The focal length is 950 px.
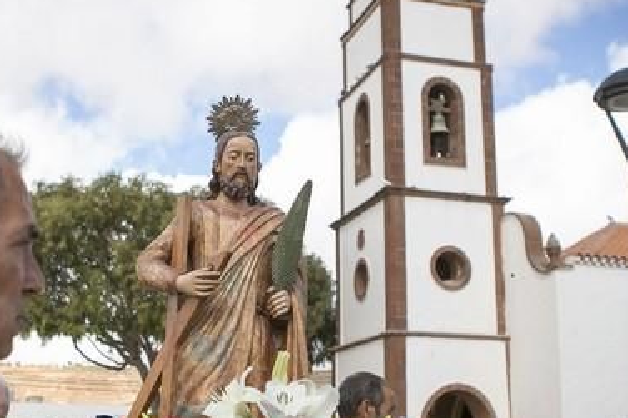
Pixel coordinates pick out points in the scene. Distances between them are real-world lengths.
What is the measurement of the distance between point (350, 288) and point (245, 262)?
2014 cm

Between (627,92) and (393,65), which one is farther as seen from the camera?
(393,65)

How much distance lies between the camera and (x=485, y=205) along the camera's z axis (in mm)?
23711

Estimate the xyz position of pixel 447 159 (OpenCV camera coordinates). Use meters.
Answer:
(3.37, -1.25, 24.15)

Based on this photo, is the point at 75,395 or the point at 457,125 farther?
the point at 75,395

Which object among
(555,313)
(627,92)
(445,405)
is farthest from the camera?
(445,405)

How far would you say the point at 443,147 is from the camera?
24998mm

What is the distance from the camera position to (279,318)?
163 inches

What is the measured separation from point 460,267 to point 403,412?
474 cm

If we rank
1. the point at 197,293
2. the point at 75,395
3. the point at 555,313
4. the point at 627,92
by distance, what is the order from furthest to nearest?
the point at 75,395 → the point at 555,313 → the point at 627,92 → the point at 197,293

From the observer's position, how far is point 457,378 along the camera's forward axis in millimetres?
21957

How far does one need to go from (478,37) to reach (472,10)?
80 cm

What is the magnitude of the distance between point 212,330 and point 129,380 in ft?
118

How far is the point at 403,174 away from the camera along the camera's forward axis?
926 inches

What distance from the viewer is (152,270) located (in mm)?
4167

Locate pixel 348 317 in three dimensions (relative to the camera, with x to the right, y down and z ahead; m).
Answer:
(0.90, 2.78, 24.13)

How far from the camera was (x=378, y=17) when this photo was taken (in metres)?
25.6

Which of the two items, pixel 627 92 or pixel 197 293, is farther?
pixel 627 92

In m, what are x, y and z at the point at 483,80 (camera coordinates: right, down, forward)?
(4.47, -3.37, 25.31)

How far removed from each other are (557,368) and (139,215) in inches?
475

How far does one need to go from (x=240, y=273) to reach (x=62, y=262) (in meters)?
22.5

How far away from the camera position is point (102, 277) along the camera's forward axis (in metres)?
25.1

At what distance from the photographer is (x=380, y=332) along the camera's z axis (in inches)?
872
